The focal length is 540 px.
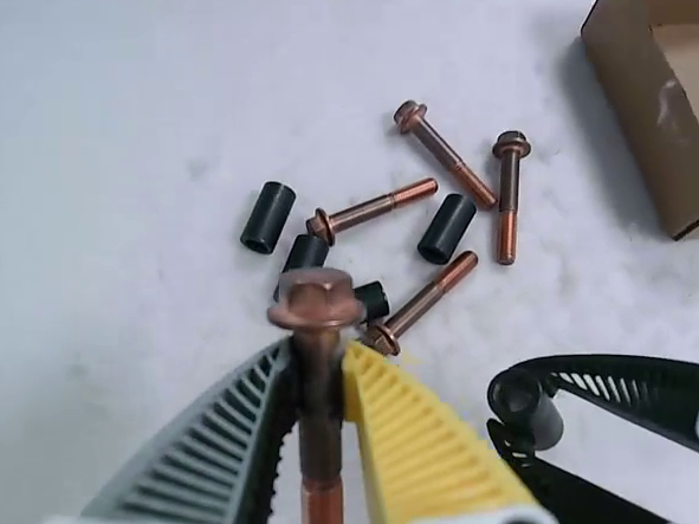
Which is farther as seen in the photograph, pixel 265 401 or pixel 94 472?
pixel 94 472

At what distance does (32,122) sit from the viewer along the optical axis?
27.3 cm

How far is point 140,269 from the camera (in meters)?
0.25

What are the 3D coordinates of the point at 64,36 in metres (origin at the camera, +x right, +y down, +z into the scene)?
(-0.156, -0.124, 0.291)

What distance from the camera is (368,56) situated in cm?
30.0

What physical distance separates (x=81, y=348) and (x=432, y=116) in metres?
0.21

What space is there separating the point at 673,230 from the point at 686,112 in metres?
0.06

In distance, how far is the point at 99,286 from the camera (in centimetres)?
24.8

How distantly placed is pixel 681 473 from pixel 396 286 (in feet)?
0.48

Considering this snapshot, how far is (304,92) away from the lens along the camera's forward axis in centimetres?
29.0

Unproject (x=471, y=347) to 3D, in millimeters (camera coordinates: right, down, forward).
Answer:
(56, 39, 250)

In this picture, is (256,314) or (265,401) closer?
(265,401)

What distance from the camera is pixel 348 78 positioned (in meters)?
0.29

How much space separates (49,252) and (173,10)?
0.15m

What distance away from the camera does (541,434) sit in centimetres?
18.0

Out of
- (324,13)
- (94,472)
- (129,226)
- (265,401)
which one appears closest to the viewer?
(265,401)

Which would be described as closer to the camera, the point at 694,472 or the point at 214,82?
the point at 694,472

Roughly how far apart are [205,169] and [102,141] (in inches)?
2.17

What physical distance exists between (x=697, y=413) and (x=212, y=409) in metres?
0.13

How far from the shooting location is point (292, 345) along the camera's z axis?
121 millimetres

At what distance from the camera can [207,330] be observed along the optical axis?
244 mm

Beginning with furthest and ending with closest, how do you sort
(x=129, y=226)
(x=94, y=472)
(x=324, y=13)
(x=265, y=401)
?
(x=324, y=13), (x=129, y=226), (x=94, y=472), (x=265, y=401)

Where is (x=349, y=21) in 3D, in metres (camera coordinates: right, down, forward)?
(0.000, -0.137, 0.307)
